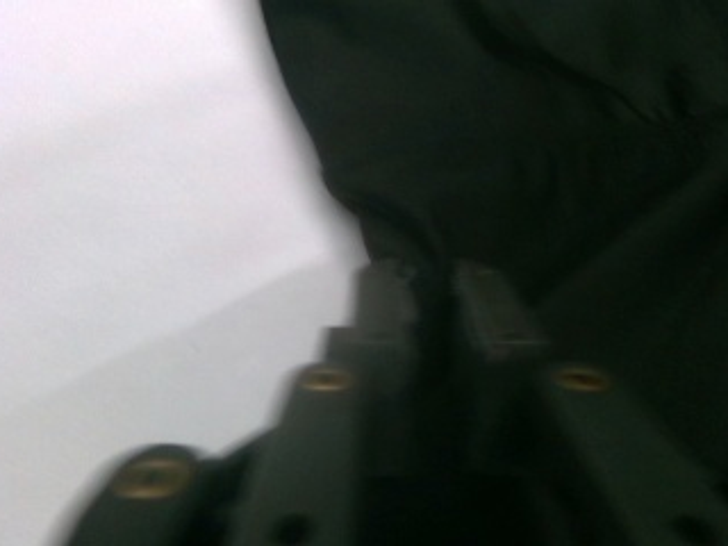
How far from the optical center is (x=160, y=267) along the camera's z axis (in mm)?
109

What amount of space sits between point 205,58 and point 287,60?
2.4 centimetres

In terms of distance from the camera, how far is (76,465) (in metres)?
0.090

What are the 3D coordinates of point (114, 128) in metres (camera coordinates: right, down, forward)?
(-0.061, -0.035, 0.122)

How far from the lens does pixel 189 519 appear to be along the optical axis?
52mm

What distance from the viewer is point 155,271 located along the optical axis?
10.8 centimetres

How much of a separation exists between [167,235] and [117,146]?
0.090 feet

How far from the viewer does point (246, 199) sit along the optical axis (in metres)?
0.121

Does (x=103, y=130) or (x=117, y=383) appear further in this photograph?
(x=103, y=130)

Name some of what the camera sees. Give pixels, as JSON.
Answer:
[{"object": "black fabric", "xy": [599, 137]}]

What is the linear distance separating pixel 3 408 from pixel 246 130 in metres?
0.081

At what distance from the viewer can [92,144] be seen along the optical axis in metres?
0.119

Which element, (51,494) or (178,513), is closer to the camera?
(178,513)

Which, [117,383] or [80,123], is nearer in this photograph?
[117,383]

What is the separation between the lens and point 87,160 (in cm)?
11.7

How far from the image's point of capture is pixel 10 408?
0.302 feet

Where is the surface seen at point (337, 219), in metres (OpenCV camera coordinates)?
(-0.006, -0.012, 0.108)
